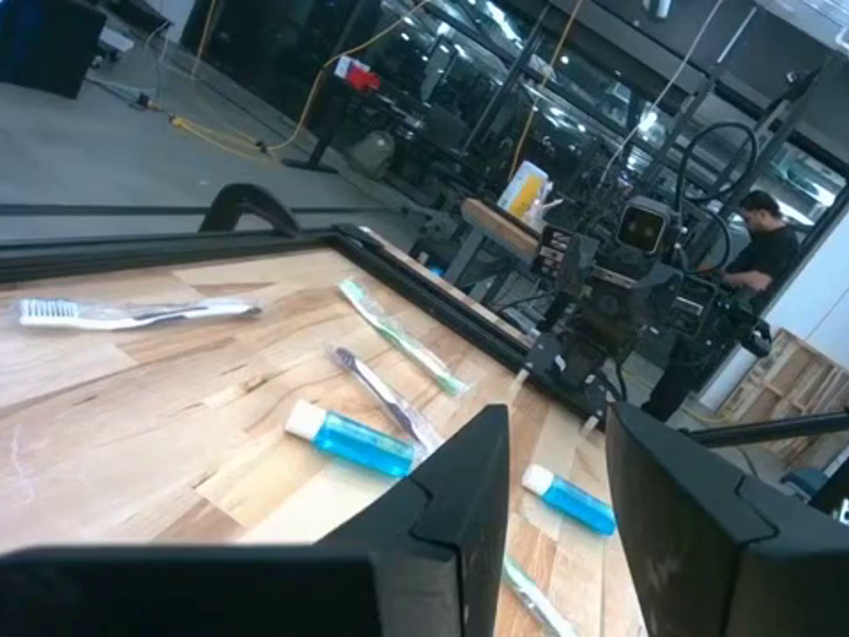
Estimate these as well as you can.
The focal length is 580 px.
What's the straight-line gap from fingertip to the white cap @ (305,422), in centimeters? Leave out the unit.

32.2

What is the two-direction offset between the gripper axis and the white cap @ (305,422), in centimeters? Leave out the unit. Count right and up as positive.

-15.2, -14.1

